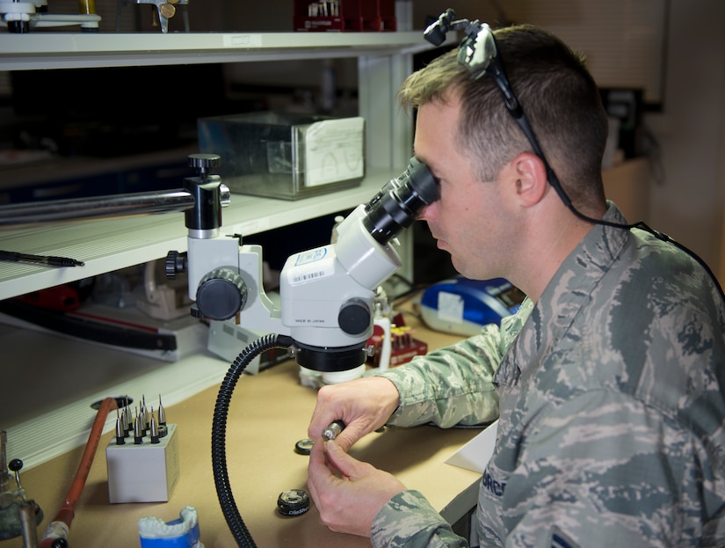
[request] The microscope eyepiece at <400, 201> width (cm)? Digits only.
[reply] 4.8
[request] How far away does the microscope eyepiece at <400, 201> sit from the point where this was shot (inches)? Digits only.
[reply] 49.7
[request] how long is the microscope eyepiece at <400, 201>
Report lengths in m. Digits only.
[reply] 0.091
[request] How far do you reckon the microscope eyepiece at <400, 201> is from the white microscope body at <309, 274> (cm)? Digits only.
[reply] 12.6
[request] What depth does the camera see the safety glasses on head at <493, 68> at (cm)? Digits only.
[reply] 123.4
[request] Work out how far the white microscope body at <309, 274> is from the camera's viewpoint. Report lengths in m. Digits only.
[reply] 1.294
